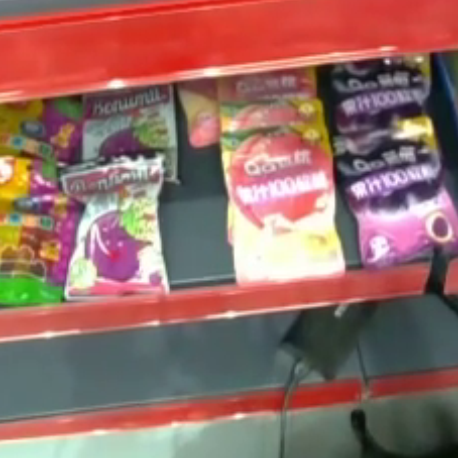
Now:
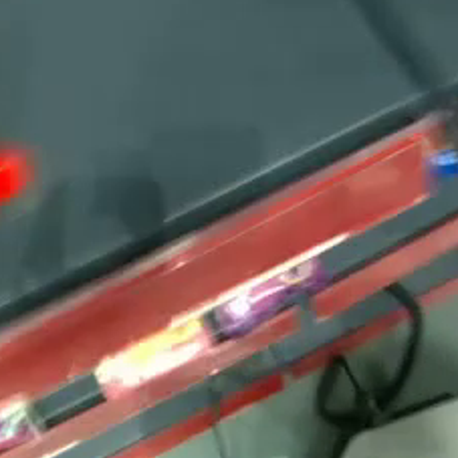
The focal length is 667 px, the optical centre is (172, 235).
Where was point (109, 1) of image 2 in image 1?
out of view
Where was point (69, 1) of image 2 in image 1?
out of view
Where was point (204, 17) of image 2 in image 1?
out of view
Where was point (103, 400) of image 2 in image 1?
[232, 283]
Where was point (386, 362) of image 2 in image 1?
out of view
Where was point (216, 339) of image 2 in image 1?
[351, 266]
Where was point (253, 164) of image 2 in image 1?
out of view
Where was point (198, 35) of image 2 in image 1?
out of view
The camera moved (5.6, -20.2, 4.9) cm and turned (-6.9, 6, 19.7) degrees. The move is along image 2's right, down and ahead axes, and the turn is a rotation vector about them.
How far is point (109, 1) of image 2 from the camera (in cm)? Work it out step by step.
Match in image 1: out of view, so can't triangulate
Estimated depth ≈ 27.6 cm
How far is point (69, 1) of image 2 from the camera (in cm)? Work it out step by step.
Match in image 1: out of view, so can't triangulate
Estimated depth ≈ 27.8 cm
